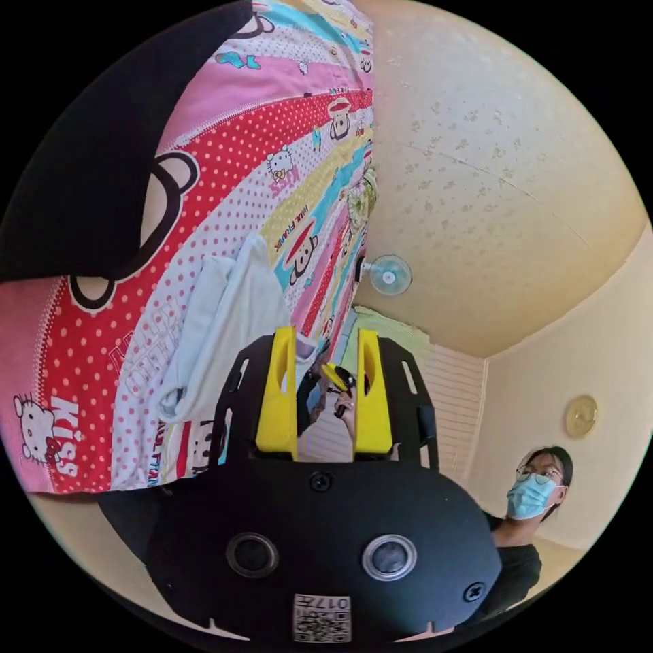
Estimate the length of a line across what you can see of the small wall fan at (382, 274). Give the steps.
True span ≈ 31.7 cm
Endpoints: (375, 289), (393, 254)
Apparent span = √((393 - 375)² + (289 - 254)²) = 39 px
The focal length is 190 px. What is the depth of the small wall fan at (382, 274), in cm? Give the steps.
Depth = focal length × true span / apparent span = 190 × 31.7 / 39 = 154.4 cm
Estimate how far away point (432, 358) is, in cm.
258.1
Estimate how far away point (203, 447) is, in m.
0.289
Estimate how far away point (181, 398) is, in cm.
22.1
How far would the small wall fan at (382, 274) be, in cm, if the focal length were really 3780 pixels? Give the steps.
Depth = focal length × true span / apparent span = 3780 × 31.7 / 39 = 3072.5 cm
